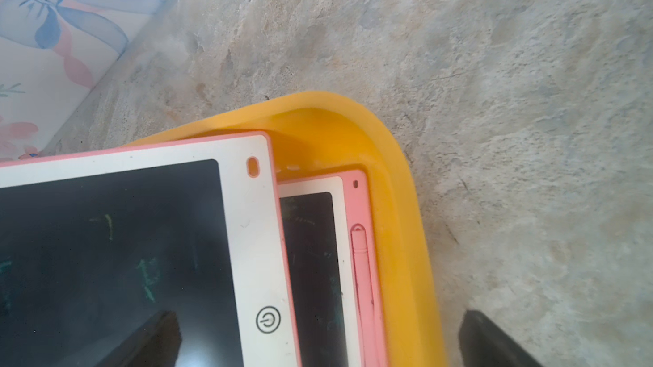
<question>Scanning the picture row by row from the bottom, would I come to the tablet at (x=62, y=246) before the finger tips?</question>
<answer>No.</answer>
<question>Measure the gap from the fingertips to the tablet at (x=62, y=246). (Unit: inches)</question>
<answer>About 5.3 in.</answer>
